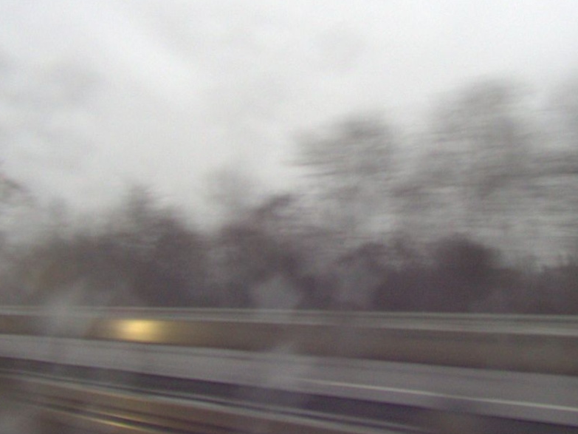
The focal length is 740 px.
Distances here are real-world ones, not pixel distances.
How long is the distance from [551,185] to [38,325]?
23.3 m

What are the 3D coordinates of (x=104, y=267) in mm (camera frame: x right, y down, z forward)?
(-8798, 2380, 35800)

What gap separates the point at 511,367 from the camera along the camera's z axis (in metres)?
3.28

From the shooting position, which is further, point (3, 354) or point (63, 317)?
point (63, 317)

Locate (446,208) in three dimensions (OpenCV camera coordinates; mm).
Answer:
(5227, -268, 24179)

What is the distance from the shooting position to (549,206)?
69.9 feet

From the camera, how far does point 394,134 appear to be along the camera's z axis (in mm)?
25163

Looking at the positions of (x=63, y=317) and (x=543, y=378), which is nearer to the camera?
(x=543, y=378)

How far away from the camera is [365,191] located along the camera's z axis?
2631 cm

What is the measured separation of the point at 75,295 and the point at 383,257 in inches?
919

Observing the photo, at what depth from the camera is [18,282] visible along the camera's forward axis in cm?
4226

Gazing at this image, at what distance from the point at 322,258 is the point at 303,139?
4.16 metres

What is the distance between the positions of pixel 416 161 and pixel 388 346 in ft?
74.6

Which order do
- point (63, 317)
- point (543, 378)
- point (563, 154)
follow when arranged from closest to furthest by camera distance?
point (543, 378), point (563, 154), point (63, 317)

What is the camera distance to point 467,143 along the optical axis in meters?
23.8

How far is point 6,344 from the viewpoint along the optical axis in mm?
6830

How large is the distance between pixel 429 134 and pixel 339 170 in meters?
3.27

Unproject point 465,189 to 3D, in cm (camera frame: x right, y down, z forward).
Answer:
(589, -86, 2434)

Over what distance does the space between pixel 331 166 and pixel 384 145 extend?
2.01m

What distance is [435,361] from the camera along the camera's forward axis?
364 centimetres

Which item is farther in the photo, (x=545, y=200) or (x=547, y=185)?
(x=545, y=200)

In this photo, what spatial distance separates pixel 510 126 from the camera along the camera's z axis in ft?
78.3

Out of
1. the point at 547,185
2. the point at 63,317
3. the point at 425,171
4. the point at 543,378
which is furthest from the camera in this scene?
the point at 63,317
